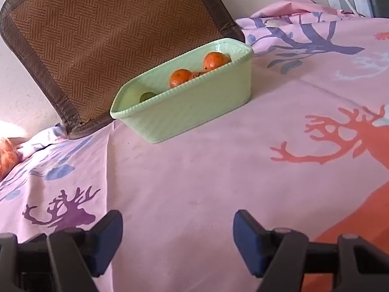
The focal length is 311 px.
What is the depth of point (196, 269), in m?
0.18
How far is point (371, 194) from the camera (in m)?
0.17
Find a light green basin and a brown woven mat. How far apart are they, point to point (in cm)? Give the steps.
Light green basin: at (184, 113), depth ~ 32.7 cm
Brown woven mat: at (109, 14), depth ~ 53.2 cm
Gap across the image ~ 24.7 cm
Depth gap = 53.2 - 32.7 = 20.5 cm
Total distance = sqrt(gap across the image**2 + depth gap**2) = sqrt(24.7**2 + 20.5**2) = 32.1 cm
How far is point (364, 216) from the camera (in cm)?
15.7
